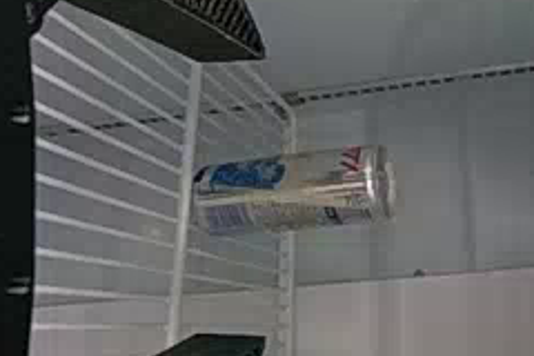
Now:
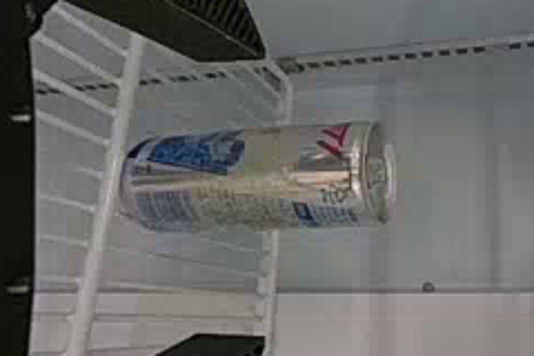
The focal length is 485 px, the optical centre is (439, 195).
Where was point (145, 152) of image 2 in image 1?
[208, 176]
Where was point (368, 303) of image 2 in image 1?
[373, 289]
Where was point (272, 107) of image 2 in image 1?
[280, 134]
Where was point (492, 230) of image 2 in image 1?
[468, 224]
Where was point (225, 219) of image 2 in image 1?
[272, 222]
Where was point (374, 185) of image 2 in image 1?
[382, 191]
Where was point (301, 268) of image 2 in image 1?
[312, 265]
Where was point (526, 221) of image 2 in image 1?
[494, 215]
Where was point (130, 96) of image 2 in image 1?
[192, 135]
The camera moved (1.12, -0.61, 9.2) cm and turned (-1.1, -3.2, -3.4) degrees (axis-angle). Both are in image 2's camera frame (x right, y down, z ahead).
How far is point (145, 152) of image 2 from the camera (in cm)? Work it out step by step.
Match in image 1: (208, 176)
Lens distortion: small
Corrected for the turn = (208, 176) rotated by (1.1, 3.2, 3.4) degrees = (242, 155)
Shift in x = 242 - 145 = 97 px
Pixels from centre = 242 - 439 = -197 px
Depth = (focal length · move right - pixels from centre · move ahead) / shift = (485 · 1.12 - (-197) · 9.2) / 97 = (543.2 - (-1812.4)) / 97 = 2355.6 / 97 = 24.3 cm
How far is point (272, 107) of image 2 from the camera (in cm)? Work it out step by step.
Match in image 1: (280, 134)
Lens distortion: small
Corrected for the turn = (280, 134) rotated by (1.1, 3.2, 3.4) degrees = (313, 117)
Shift in x = 313 - 272 = 41 px
Pixels from centre = 313 - 439 = -126 px
Depth = (focal length · move right - pixels from centre · move ahead) / shift = (485 · 1.12 - (-126) · 9.2) / 41 = (543.2 - (-1159.2)) / 41 = 1702.4 / 41 = 41.5 cm
